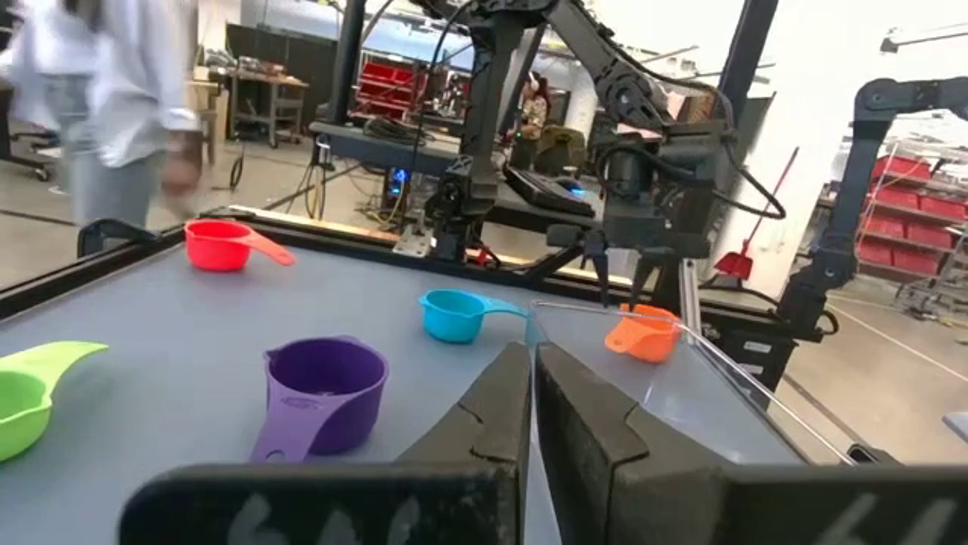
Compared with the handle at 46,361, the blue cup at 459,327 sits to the right in the photo.
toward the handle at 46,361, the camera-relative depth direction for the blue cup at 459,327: closer
